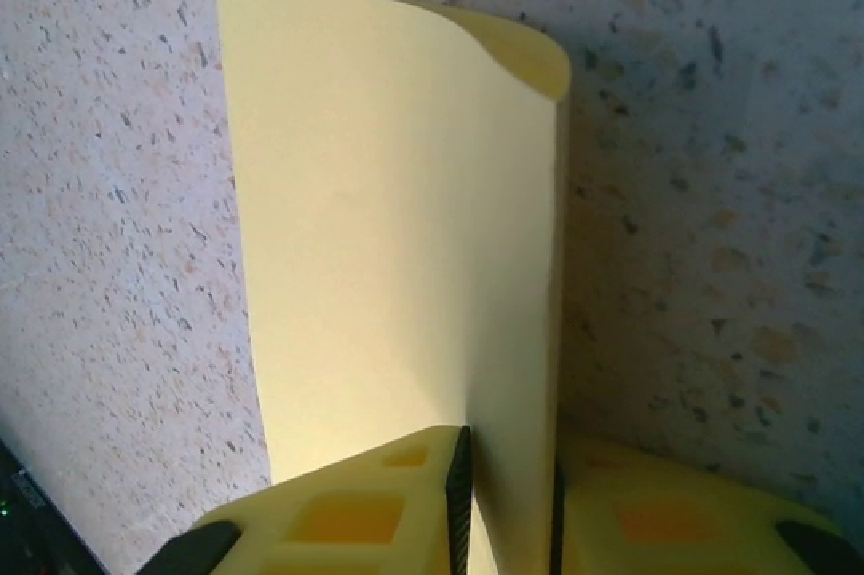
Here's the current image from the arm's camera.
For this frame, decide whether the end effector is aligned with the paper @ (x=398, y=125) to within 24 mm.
No
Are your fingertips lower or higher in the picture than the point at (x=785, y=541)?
Higher
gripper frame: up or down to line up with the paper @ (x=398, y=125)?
up
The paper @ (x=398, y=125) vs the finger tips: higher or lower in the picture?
Higher
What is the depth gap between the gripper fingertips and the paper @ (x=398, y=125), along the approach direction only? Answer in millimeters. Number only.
16
